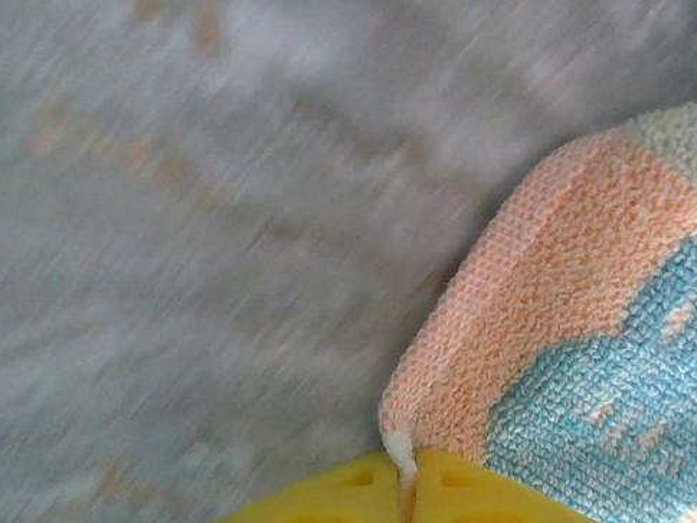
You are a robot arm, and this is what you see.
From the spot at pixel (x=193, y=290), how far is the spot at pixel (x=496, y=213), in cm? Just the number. 4.7
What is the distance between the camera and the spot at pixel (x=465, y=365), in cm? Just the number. 8.8
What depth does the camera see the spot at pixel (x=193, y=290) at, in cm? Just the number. 8.5
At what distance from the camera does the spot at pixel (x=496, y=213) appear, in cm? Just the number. 8.6
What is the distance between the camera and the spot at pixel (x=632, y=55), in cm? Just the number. 8.4
